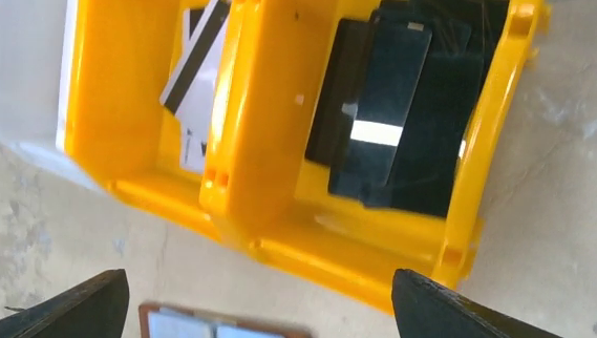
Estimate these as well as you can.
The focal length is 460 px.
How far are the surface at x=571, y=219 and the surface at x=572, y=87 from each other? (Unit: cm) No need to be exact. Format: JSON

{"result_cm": 6}

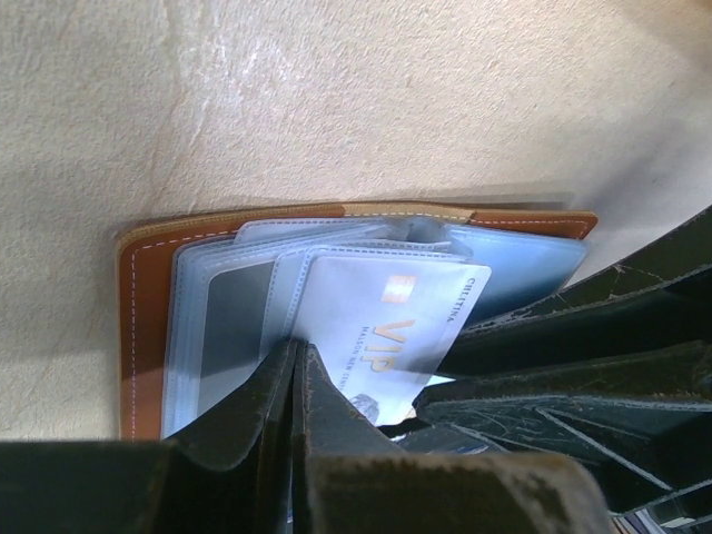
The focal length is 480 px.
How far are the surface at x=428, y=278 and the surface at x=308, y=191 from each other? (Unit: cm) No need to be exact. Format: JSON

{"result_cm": 5}

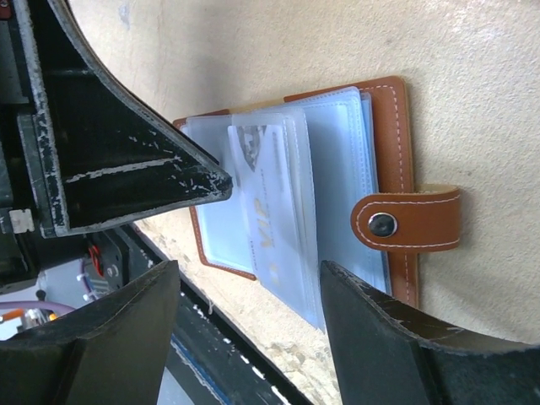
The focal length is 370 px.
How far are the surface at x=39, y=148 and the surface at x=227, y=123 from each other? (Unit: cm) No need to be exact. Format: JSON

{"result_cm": 9}

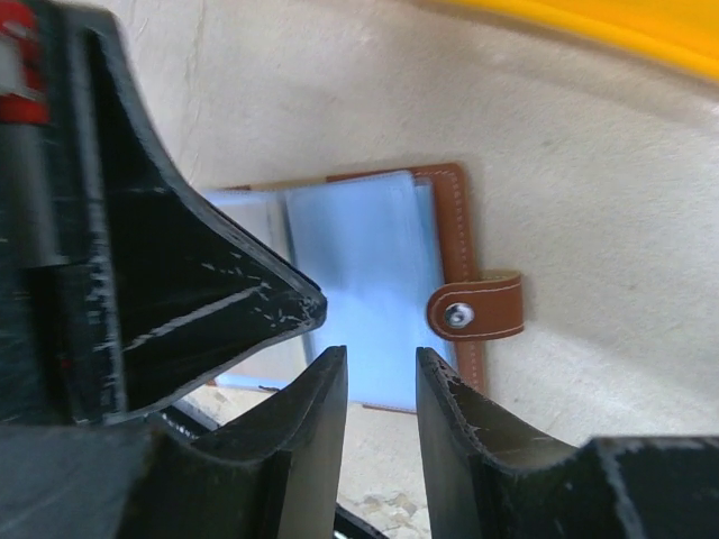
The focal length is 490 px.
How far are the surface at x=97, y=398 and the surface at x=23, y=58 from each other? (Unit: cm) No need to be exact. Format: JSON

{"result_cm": 8}

